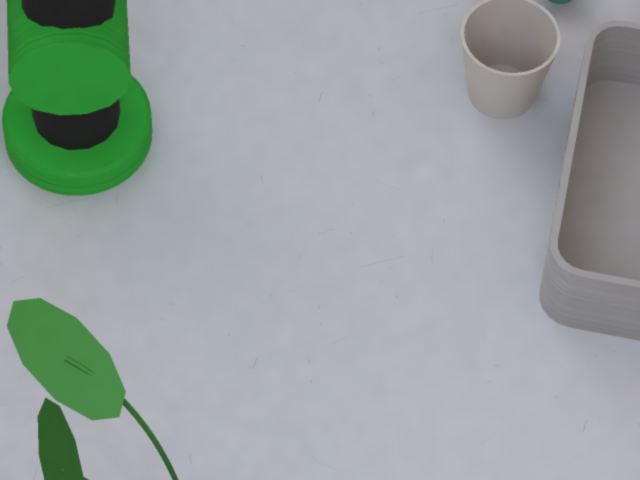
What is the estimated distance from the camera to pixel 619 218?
6.903 ft

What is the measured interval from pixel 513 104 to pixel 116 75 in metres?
0.379

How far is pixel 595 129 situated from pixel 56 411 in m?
0.663

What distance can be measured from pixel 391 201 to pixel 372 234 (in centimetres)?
3.9

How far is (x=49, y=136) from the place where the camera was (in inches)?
81.86

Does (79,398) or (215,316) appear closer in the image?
(79,398)

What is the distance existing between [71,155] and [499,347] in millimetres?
410

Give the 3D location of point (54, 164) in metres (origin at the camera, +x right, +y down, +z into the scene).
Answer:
(-0.232, -0.066, 2.078)

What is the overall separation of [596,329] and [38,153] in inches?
20.07

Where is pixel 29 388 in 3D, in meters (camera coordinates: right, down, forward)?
(-0.245, 0.125, 2.000)

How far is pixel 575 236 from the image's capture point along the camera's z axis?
2.093m

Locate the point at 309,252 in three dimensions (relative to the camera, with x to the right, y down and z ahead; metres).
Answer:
(-0.009, 0.011, 2.079)

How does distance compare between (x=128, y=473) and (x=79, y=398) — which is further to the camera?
(x=128, y=473)

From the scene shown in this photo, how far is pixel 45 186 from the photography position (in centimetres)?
209.5

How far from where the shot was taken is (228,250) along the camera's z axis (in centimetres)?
207.8

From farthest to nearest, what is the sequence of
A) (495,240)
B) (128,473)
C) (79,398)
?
(495,240) > (128,473) > (79,398)

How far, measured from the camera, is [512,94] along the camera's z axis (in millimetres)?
2114

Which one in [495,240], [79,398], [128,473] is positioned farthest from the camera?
[495,240]

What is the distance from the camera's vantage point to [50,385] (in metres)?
1.569

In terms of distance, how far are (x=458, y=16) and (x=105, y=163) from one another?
0.375 m

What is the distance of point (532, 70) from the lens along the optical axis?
208.3 cm

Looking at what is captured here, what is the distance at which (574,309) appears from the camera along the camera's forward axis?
6.630ft
